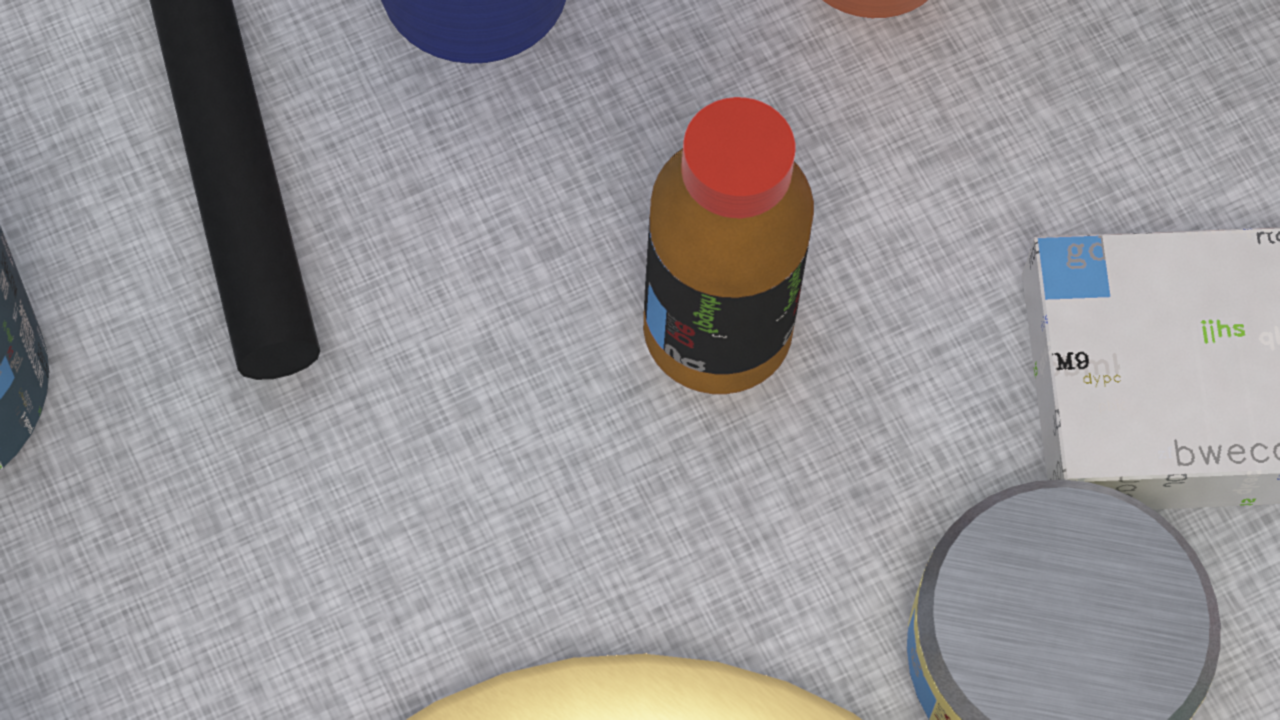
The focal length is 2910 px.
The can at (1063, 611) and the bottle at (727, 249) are 0.14 m apart.
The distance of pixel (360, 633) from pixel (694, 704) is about 0.10 m.
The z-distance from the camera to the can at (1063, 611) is 0.81 m.
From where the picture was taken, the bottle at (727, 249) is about 0.79 m away.
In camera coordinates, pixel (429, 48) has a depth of 0.91 m.
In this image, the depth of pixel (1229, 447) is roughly 0.84 m.
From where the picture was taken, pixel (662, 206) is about 0.80 m away.
